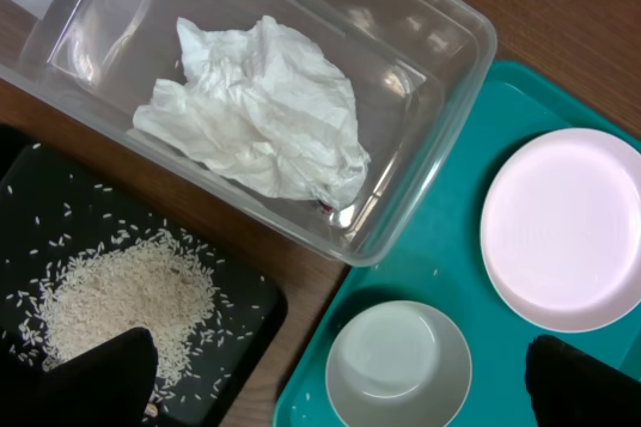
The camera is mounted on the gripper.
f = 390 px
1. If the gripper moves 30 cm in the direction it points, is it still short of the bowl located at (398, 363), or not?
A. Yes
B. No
B. No
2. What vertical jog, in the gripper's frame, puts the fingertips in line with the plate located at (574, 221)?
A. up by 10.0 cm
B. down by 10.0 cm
B. down by 10.0 cm
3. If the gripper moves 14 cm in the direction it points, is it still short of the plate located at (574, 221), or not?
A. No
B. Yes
B. Yes
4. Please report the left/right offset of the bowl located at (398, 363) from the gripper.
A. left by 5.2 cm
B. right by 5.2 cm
B. right by 5.2 cm
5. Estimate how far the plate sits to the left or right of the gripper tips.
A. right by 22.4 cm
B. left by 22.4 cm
A. right by 22.4 cm
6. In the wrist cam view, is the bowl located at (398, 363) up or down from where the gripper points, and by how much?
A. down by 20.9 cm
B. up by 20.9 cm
A. down by 20.9 cm
